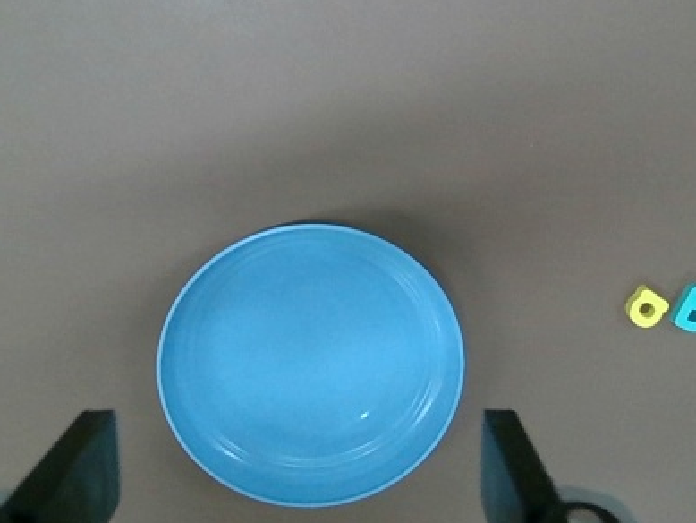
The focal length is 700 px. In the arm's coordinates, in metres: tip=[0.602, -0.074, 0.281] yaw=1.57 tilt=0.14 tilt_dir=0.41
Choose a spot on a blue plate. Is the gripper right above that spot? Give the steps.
Blue plate: pixel (312, 357)
Spot straight below the gripper: (302, 169)
Error right in the picture ~ 0.002 m
Error up in the picture ~ -0.127 m
Picture right, in the arm's axes = (cos(yaw), sin(yaw)) = (cos(1.57), sin(1.57)) = (0.001, 1.000)
Picture up, in the arm's axes = (-sin(yaw), cos(yaw)) = (-1.000, 0.001)
Move = error right * picture right + error up * picture up = 0.002 * (0.001, 1.000) + (-0.127) * (-1.000, 0.001) = (0.127, 0.002) m
New position = tip + move = (0.602, -0.074) + (0.127, 0.002) = (0.729, -0.072) m
Distance to move = sqrt(0.127**2 + 0.002**2) = 0.127 m
Lined up (within 0.02 m)? 0.127 >= 0.02, so no
